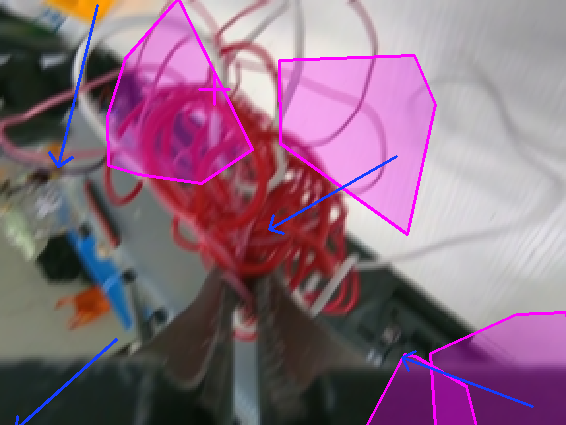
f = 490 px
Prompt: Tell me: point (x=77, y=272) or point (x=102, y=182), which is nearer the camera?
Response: Point (x=102, y=182)

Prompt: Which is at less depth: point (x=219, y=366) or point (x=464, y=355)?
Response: Point (x=219, y=366)

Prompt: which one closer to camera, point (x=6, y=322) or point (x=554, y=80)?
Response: Point (x=554, y=80)

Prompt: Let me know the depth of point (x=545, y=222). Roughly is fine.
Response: 27 centimetres

